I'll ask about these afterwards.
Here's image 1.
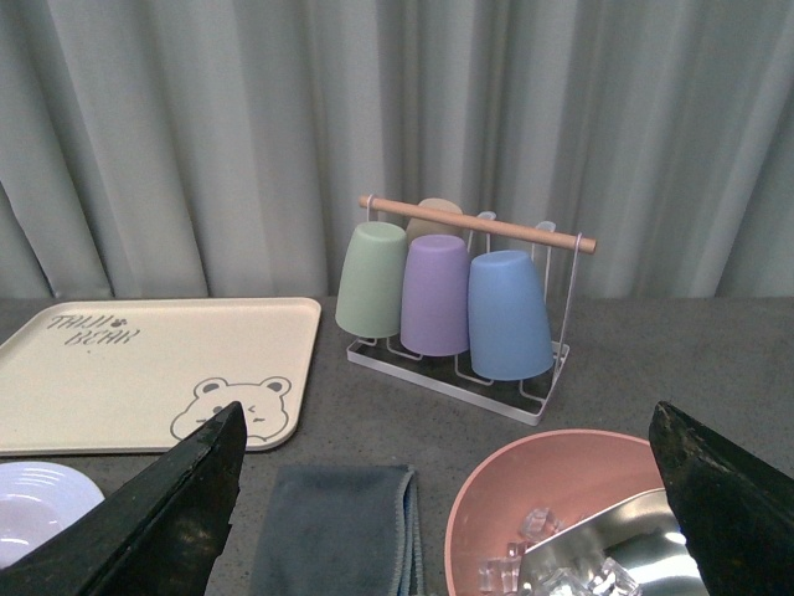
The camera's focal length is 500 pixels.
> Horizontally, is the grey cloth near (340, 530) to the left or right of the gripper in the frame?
left
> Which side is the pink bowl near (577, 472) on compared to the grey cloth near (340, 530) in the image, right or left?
right
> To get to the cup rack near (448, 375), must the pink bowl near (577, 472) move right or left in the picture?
left
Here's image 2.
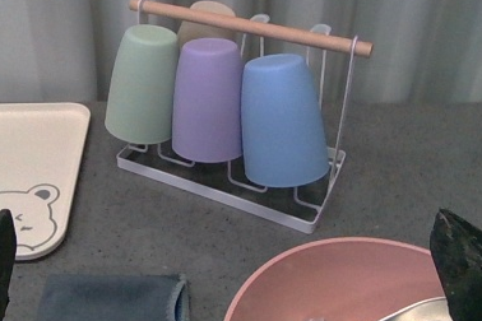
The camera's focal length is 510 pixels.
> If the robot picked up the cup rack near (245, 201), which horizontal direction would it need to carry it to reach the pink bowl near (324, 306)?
right
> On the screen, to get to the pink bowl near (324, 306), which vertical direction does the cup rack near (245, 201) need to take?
down
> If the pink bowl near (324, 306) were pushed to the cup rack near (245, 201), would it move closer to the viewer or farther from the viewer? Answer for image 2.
farther
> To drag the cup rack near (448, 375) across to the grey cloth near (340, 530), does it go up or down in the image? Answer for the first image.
down
